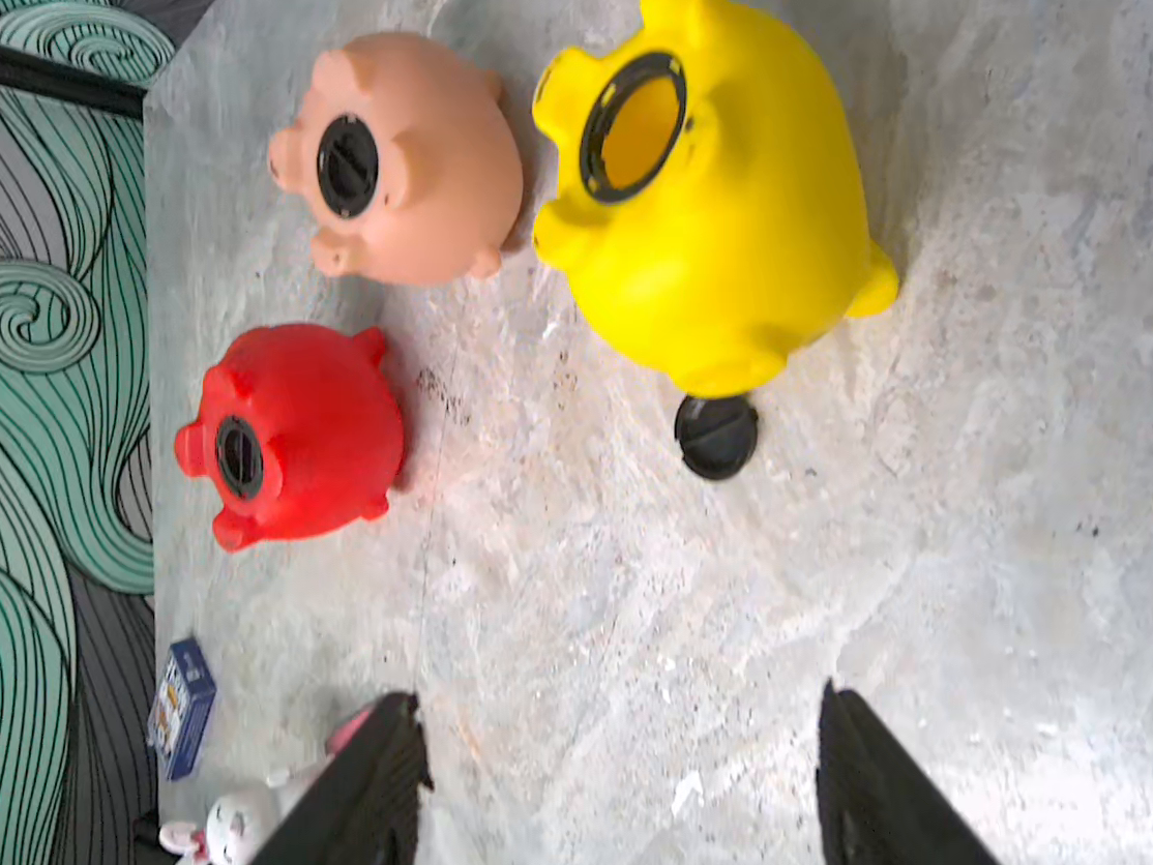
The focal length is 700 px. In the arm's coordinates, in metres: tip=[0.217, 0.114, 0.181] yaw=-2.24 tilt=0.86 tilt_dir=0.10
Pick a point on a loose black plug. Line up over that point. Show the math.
Loose black plug: pixel (713, 435)
Spot straight below the gripper: (946, 544)
Offset right in the image ≈ -0.085 m
Offset up in the image ≈ 0.033 m
Image right, in the arm's axes = (cos(yaw), sin(yaw)) = (cos(-2.24), sin(-2.24)) = (-0.620, -0.784)
Image up, in the arm's axes = (-sin(yaw), cos(yaw)) = (0.784, -0.620)
Move = offset right × image right + offset up × image up = -0.085 × (-0.620, -0.784) + 0.033 × (0.784, -0.620) = (0.079, 0.046) m
New position = tip + move = (0.217, 0.114) + (0.079, 0.046) = (0.296, 0.160) m
Distance to move = √(0.079² + 0.046²) = 0.091 m
Lined up already (within 0.02 m)? 0.091 ≥ 0.02, so no
